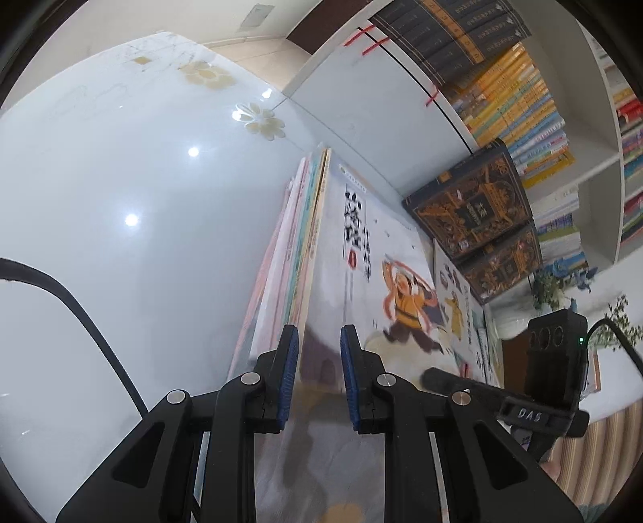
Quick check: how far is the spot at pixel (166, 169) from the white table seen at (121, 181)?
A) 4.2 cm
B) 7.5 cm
A)

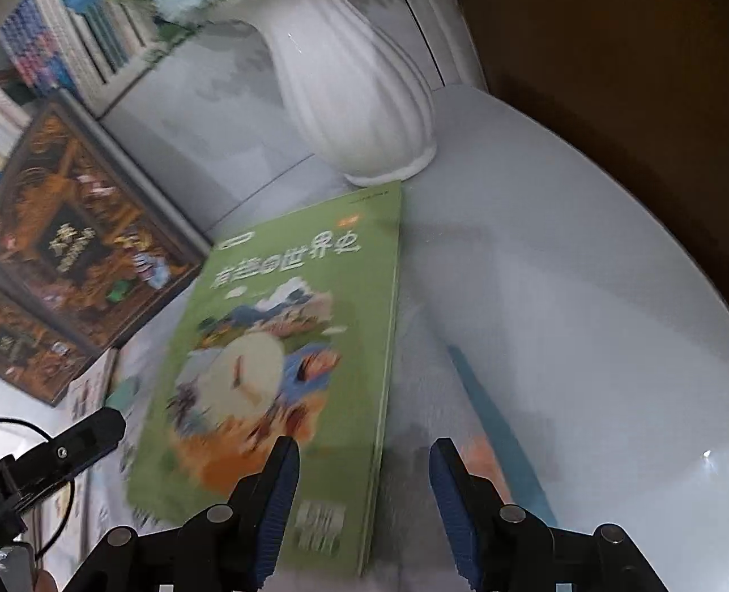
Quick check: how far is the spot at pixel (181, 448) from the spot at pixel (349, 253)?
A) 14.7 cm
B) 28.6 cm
A)

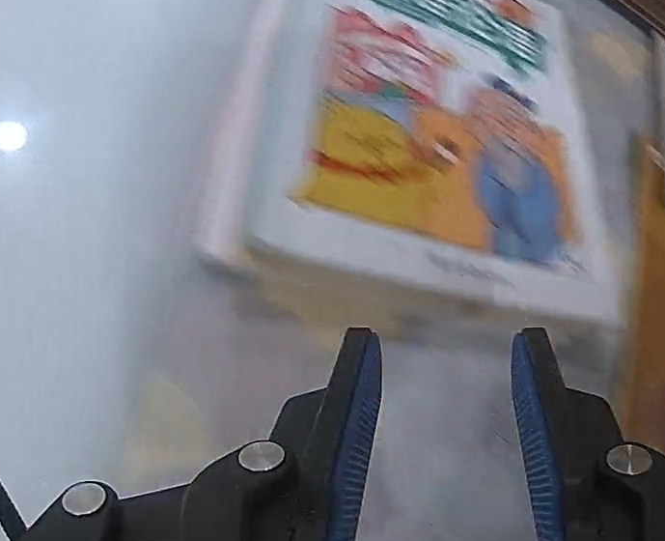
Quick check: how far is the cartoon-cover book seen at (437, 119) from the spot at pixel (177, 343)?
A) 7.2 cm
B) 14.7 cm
B)

